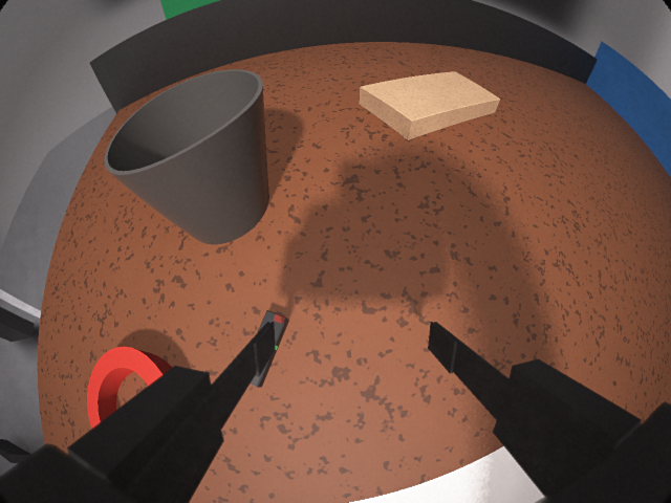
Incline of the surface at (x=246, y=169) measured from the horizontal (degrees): 81°
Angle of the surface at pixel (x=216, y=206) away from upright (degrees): 10°
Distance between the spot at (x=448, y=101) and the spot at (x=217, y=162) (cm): 31 cm
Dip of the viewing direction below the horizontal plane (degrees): 62°
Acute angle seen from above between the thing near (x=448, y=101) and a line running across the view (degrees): 32°
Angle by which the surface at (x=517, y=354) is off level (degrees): 0°
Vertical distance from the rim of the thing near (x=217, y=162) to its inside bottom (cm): 11 cm
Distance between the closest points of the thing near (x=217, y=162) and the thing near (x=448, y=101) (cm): 16 cm
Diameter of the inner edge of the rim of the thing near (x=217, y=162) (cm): 12 cm
